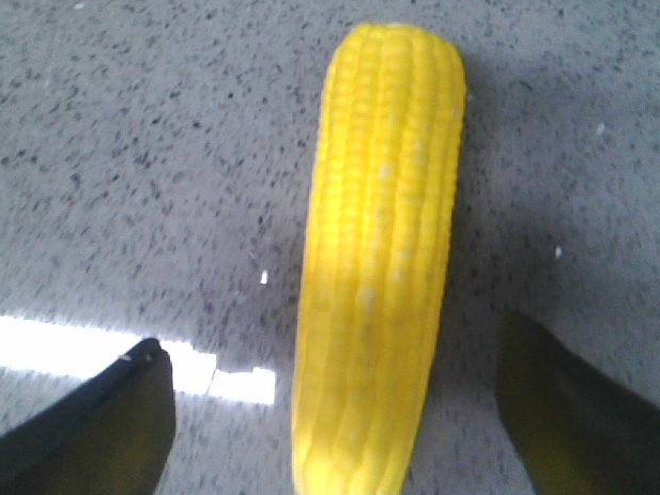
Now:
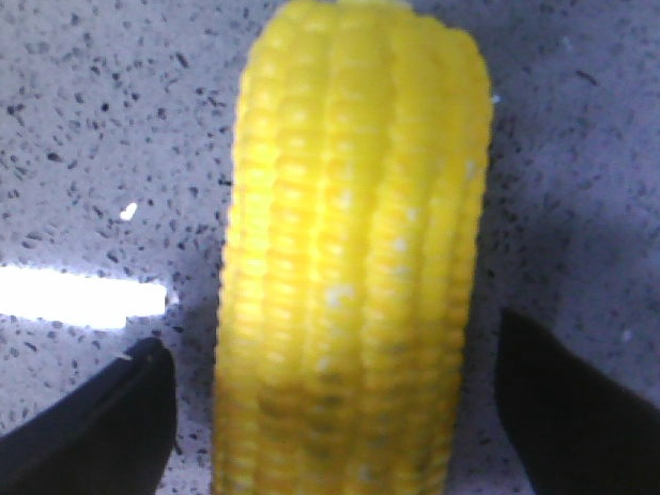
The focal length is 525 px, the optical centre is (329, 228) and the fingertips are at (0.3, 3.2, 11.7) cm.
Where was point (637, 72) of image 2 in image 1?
[556, 82]
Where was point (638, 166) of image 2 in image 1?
[560, 141]
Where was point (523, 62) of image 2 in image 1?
[487, 75]
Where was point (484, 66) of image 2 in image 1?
[460, 62]
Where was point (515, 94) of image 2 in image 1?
[482, 95]
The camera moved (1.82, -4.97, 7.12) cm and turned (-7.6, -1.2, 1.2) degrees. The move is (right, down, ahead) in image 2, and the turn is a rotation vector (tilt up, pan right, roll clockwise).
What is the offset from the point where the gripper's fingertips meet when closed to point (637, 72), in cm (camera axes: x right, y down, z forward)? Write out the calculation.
In image 1: (556, 82)
Lens distortion: small
Corrected for the turn = (556, 82) rotated by (7.6, 1.2, -1.2) degrees = (577, -3)
Parallax in y = -3 - 72 = -75 px
Pixels from centre = -3 - 228 = -231 px
Depth = (focal length × move down - pixels from centre × move ahead) / parallax = (525 × (-4.97) - (-231) × 7.12) / (-75) = (-2609.25 - (-1644.72)) / (-75) = -964.53 / (-75) = 12.9 cm
Right of the camera = (x - centre x) × depth / focal length = (637 - 329) × 12.9 / 525 = 7.6 cm
Down from the camera = (y - centre y) × depth / focal length = (72 - 228) × 12.9 / 525 = -3.8 cm
From the fingertips = (right, down, depth) - fingertips = (7.6, -3.8, 12.9) - (0.3, 3.2, 11.7) = (7.3, -7.0, 1.2) cm
Between the fingers? no
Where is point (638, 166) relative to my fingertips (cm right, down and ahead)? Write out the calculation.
In image 1: (560, 141)
Lens distortion: small
Corrected for the turn = (560, 141) rotated by (7.6, 1.2, -1.2) degrees = (578, 61)
Parallax in y = 61 - 166 = -105 px
Pixels from centre = 61 - 228 = -167 px
Depth = (focal length × move down - pixels from centre × move ahead) / parallax = (525 × (-4.97) - (-167) × 7.12) / (-105) = (-2609.25 - (-1189.04)) / (-105) = -1420.21 / (-105) = 13.5 cm
Right of the camera = (x - centre x) × depth / focal length = (638 - 329) × 13.5 / 525 = 7.9 cm
Down from the camera = (y - centre y) × depth / focal length = (166 - 228) × 13.5 / 525 = -1.6 cm
From the fingertips = (right, down, depth) - fingertips = (7.9, -1.6, 13.5) - (0.3, 3.2, 11.7) = (7.6, -4.8, 1.8) cm
Between the fingers? no
